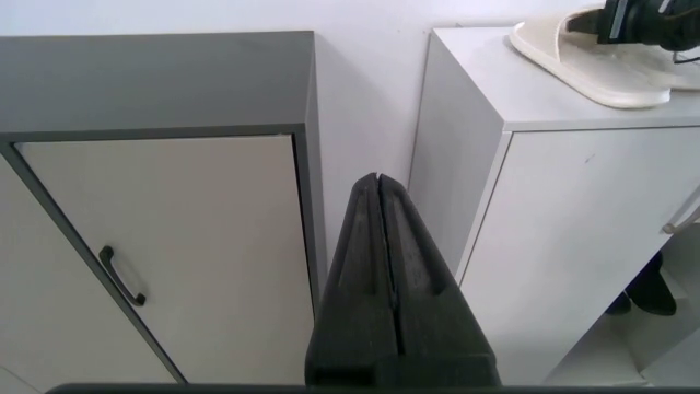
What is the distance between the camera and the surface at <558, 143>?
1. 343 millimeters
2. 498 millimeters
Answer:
1. 343 millimeters
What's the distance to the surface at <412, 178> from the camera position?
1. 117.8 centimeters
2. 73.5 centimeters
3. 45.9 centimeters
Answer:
2. 73.5 centimeters
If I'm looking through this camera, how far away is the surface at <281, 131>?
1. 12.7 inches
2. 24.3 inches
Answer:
1. 12.7 inches
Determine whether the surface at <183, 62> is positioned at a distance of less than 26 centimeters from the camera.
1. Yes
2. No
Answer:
2. No
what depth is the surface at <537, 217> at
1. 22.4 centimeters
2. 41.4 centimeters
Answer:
2. 41.4 centimeters
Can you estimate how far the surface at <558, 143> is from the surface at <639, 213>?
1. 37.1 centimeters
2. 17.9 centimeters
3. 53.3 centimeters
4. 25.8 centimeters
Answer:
2. 17.9 centimeters
